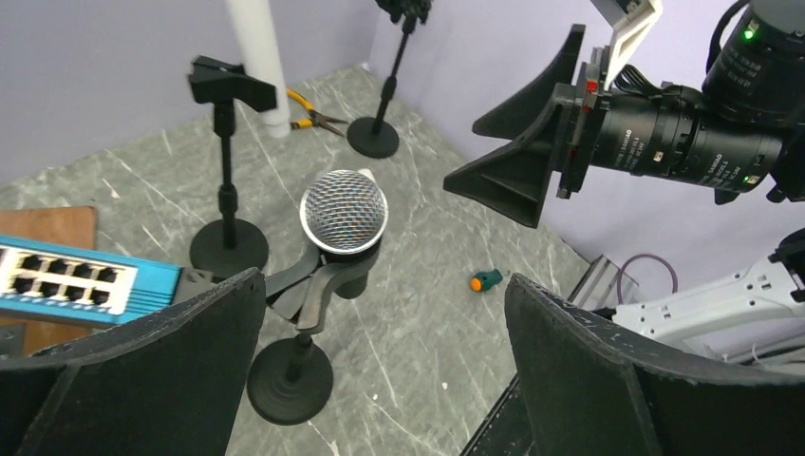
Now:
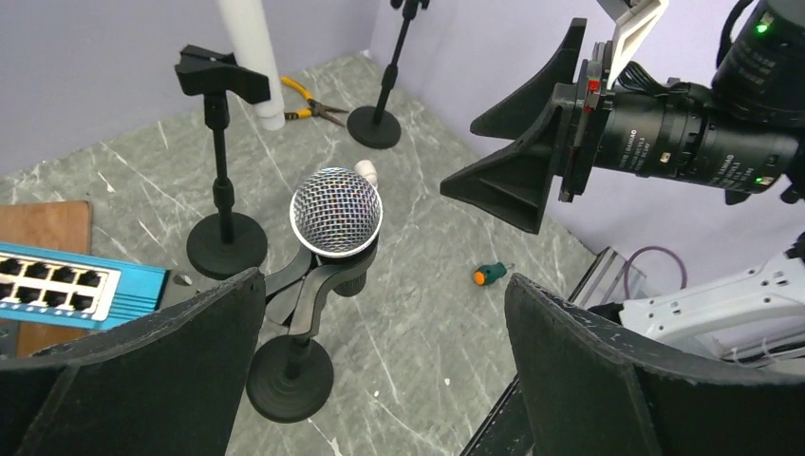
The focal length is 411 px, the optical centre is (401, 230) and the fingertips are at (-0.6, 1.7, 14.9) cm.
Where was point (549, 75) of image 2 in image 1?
[548, 79]
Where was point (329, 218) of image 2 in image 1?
[339, 216]
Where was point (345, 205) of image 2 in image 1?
[353, 204]
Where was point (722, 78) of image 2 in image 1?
[712, 81]
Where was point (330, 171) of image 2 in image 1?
[339, 173]
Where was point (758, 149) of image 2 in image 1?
[745, 149]
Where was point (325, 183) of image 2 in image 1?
[334, 184]
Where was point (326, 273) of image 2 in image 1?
[332, 271]
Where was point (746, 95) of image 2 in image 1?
[734, 97]
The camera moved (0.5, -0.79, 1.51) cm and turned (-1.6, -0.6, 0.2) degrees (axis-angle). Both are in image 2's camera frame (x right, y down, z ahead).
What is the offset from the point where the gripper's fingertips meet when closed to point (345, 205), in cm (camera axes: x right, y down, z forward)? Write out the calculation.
Same point in image 1: (353, 204)
Lens distortion: small
Corrected for the turn = (353, 204) rotated by (1.6, 0.6, -0.2) degrees = (357, 193)
Disparity in x = 357 − 345 = 12 px
Pixels from centre = 357 − 401 = -44 px
Depth = (focal length × move right − pixels from centre × move ahead) / disparity = (411 × 0.5 − (-44) × 1.51) / 12 = (205.5 − (-66.44)) / 12 = 271.94 / 12 = 22.7 cm
Right of the camera = (x − centre x) × depth / focal length = (345 − 401) × 22.7 / 411 = -3.1 cm
Down from the camera = (y − centre y) × depth / focal length = (205 − 230) × 22.7 / 411 = -1.4 cm
Offset = (right, down, depth) − fingertips = (-3.1, -1.4, 22.7) − (-0.6, 1.7, 14.9) = (-2.5, -3.1, 7.8) cm
Between the fingers? no
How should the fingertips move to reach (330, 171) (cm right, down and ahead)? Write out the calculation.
Same point in image 1: (339, 173)
Lens distortion: small
Corrected for the turn = (339, 173) rotated by (1.6, 0.6, -0.2) degrees = (343, 162)
Disparity in x = 343 − 330 = 13 px
Pixels from centre = 343 − 401 = -58 px
Depth = (focal length × move right − pixels from centre × move ahead) / disparity = (411 × 0.5 − (-58) × 1.51) / 13 = (205.5 − (-87.58)) / 13 = 293.08 / 13 = 22.5 cm
Right of the camera = (x − centre x) × depth / focal length = (330 − 401) × 22.5 / 411 = -3.9 cm
Down from the camera = (y − centre y) × depth / focal length = (171 − 230) × 22.5 / 411 = -3.2 cm
Offset = (right, down, depth) − fingertips = (-3.9, -3.2, 22.5) − (-0.6, 1.7, 14.9) = (-3.3, -4.9, 7.6) cm
Between the fingers? no
